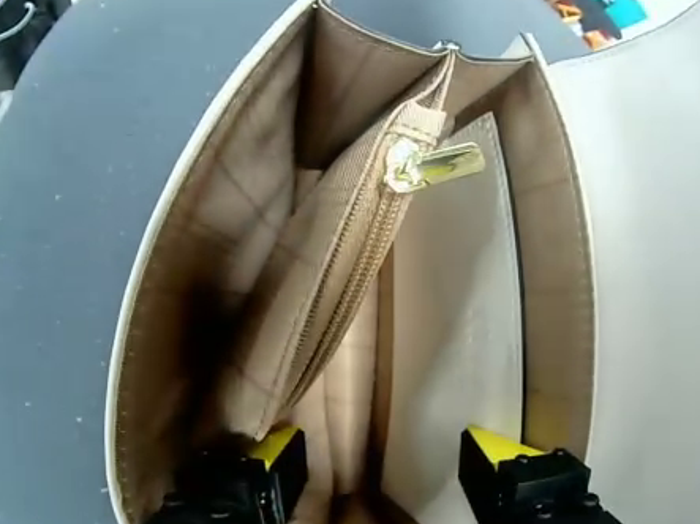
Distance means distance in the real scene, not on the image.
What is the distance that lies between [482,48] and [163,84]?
0.277 meters

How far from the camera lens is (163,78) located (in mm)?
149

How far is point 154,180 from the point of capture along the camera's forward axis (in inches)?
5.65

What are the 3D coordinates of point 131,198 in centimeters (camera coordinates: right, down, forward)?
(-10.8, -3.5, 13.8)

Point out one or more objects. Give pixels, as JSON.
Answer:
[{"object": "zipped pocket", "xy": [348, 267]}]

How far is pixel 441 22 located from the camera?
0.244m

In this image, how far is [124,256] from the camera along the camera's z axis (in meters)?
0.133

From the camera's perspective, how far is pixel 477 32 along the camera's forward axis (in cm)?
26.4

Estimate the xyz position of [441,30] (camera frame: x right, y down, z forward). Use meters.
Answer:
(0.074, -0.212, 0.241)

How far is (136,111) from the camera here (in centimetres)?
14.2

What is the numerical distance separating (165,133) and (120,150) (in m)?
0.026

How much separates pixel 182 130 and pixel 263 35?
0.087 metres

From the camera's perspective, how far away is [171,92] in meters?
0.151

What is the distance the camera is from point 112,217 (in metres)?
0.133
